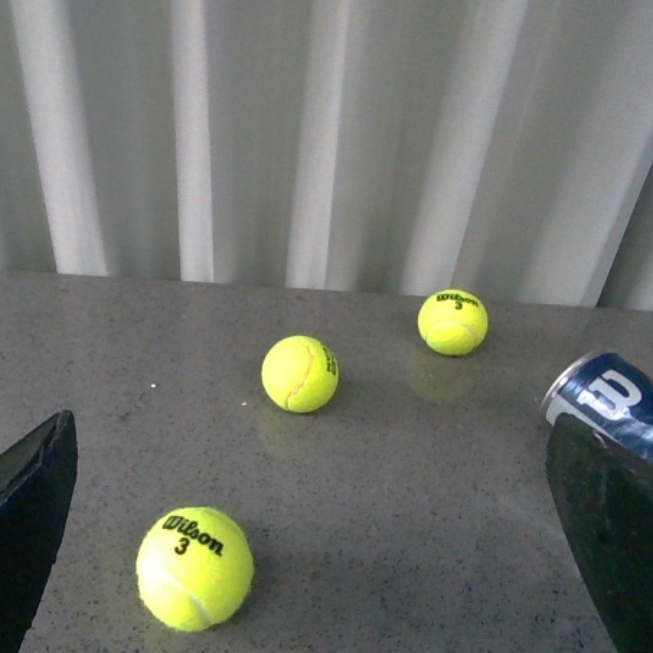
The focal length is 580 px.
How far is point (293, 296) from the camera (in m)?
0.696
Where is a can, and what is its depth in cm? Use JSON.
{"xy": [598, 389], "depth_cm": 37.0}
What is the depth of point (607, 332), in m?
0.664
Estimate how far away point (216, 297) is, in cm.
68.1
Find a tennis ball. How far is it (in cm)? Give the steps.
Pixel: (195, 567)
Endpoints: (136, 569), (252, 569)
Span in pixels = 252 - 136 = 116 px
True span: about 6.6 cm
Depth = focal length * true span / span in pixels = 580 * 6.6 / 116 = 33.0 cm
